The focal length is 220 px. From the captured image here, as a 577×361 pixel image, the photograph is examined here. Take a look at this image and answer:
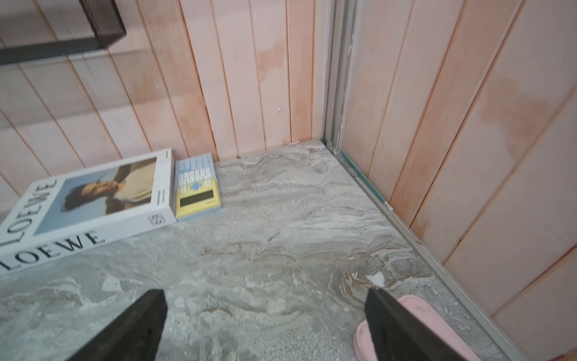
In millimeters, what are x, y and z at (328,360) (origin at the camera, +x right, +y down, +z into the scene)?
(39, 173, 237)

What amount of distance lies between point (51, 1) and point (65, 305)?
41.2 cm

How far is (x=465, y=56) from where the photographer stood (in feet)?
0.860

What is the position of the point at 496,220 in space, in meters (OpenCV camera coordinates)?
(0.232, 0.041, 0.274)

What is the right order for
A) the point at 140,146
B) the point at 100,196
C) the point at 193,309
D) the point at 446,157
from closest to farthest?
the point at 193,309
the point at 446,157
the point at 100,196
the point at 140,146

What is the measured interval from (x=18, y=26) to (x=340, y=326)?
0.600 m

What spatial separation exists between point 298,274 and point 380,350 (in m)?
0.223

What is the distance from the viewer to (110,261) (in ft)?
1.028

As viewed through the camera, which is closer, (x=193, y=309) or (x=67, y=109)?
(x=193, y=309)

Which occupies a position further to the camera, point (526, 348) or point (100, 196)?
point (100, 196)

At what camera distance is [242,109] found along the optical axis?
45.8 cm

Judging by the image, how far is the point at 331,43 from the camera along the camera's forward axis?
1.419 ft

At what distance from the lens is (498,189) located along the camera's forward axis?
26.5 centimetres

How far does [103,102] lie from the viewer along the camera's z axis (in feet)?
1.236

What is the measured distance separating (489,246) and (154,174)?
1.666 ft

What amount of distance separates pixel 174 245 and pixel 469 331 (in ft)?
1.248

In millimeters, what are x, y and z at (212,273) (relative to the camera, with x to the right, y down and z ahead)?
(-109, 120, 302)

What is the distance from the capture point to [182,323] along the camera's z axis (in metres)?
0.257

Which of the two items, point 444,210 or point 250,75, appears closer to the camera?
point 444,210

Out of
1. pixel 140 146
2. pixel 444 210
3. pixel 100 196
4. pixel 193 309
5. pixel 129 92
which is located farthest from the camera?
pixel 140 146

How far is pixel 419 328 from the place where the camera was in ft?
0.257

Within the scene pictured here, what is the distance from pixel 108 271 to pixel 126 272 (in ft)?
0.095

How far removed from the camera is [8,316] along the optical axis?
0.258 metres
